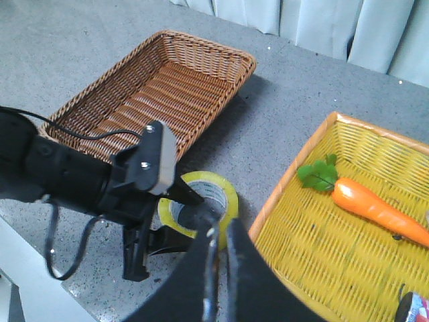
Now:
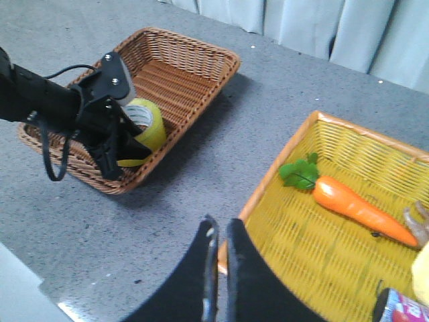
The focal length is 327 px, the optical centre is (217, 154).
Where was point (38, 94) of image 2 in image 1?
moved
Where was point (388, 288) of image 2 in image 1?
[411, 292]
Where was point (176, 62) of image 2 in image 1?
[192, 64]
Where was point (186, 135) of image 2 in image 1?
[202, 136]
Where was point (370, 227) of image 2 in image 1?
[391, 230]
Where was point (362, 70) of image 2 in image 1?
[382, 71]
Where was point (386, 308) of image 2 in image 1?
[409, 312]
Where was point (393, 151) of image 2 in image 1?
[414, 153]
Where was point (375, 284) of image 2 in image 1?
[397, 287]
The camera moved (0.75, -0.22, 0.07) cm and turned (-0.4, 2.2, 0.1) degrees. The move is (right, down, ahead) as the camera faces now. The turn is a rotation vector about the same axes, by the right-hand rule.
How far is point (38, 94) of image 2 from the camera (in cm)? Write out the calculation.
In image 1: it moved, so can't triangulate
Depth by eye ≈ 34.3 cm
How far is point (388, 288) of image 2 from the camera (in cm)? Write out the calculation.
In image 1: (411, 292)
Lens distortion: small
With the camera's turn undone = (411, 292) rotated by (0.4, -2.2, -0.1) degrees = (394, 286)
Parallax in x = 394 − 388 = 6 px, too small to triangulate
Depth by eye ≈ 36.5 cm
